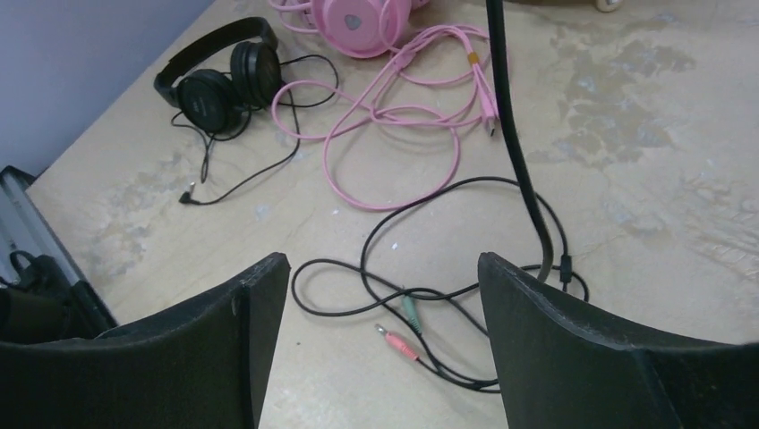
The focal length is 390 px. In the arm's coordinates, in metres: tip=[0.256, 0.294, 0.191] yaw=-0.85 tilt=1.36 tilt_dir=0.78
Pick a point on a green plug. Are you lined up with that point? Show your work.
Green plug: at (410, 311)
Where the gripper would land if lowered straight down: (448, 337)
Gap right in the image: about -0.030 m
Gap up in the image: about 0.022 m
Image right, in the arm's axes = (cos(yaw), sin(yaw)) = (cos(-0.85), sin(-0.85)) = (0.660, -0.751)
Image up, in the arm's axes = (-sin(yaw), cos(yaw)) = (0.751, 0.660)
Move = gap right * image right + gap up * image up = -0.030 * (0.660, -0.751) + 0.022 * (0.751, 0.660) = (-0.003, 0.037) m
Target = tip + move = (0.256, 0.294) + (-0.003, 0.037) = (0.253, 0.331) m
Distance to move = sqrt((-0.003)^2 + 0.037^2) = 0.037 m
Lined up (within 0.02 m)? 0.037 >= 0.02, so no
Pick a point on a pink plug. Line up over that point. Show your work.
Pink plug: at (398, 344)
Where the gripper would land if lowered straight down: (448, 337)
Gap right in the image: about -0.039 m
Gap up in the image: about -0.004 m
Image right, in the arm's axes = (cos(yaw), sin(yaw)) = (cos(-0.85), sin(-0.85)) = (0.660, -0.751)
Image up, in the arm's axes = (-sin(yaw), cos(yaw)) = (0.751, 0.660)
Move = gap right * image right + gap up * image up = -0.039 * (0.660, -0.751) + (-0.004) * (0.751, 0.660) = (-0.029, 0.027) m
Target = tip + move = (0.256, 0.294) + (-0.029, 0.027) = (0.227, 0.321) m
Distance to move = sqrt((-0.029)^2 + 0.027^2) = 0.040 m
Already lined up (within 0.02 m)? 0.040 >= 0.02, so no
